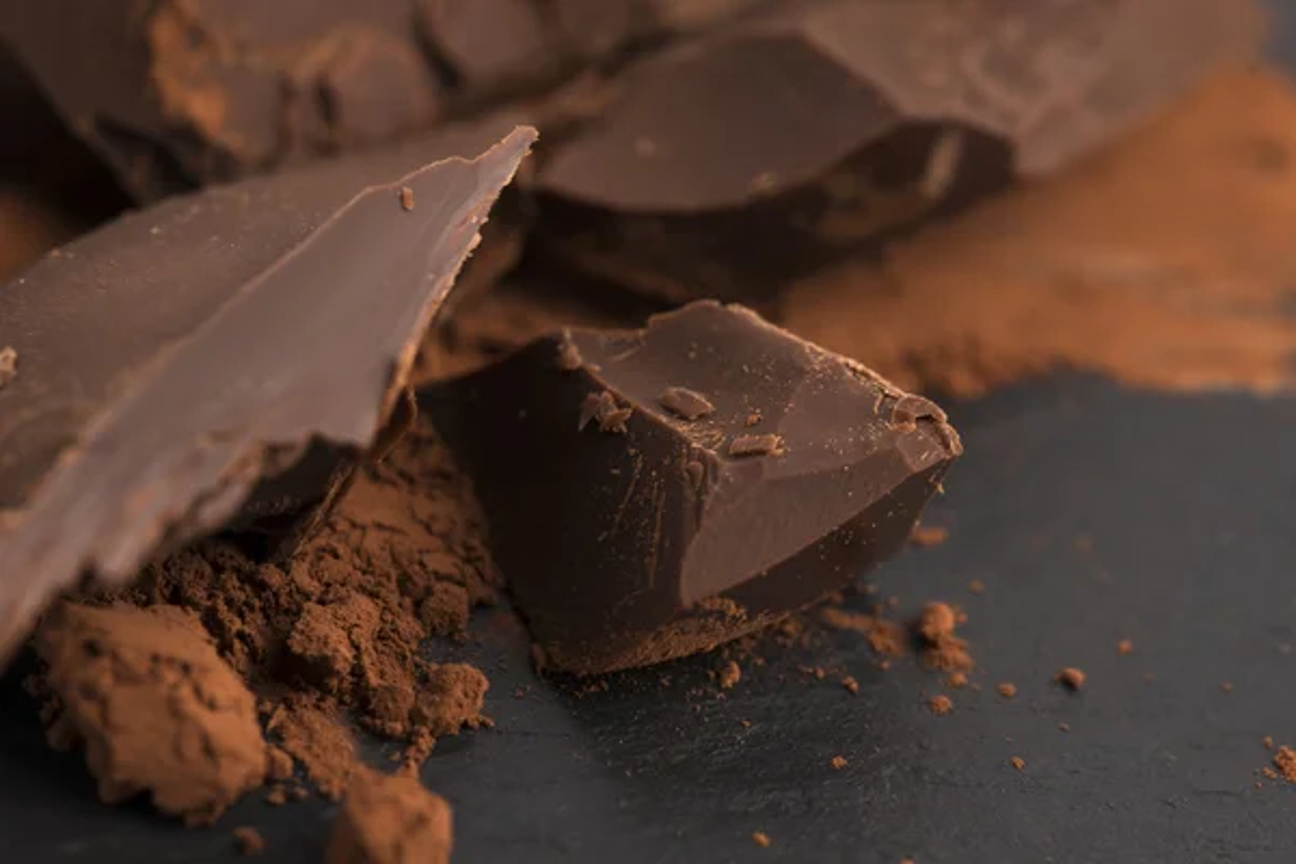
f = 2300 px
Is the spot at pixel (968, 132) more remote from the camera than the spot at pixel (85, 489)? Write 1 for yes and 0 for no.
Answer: 1
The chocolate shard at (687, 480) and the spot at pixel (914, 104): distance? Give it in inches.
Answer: about 2.1 inches
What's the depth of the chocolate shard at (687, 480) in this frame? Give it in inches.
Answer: about 5.9 inches
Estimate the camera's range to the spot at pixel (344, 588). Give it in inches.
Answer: about 6.0 inches
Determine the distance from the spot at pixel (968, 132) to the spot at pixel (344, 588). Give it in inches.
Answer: about 2.8 inches
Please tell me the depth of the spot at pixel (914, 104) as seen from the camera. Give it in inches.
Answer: about 7.4 inches
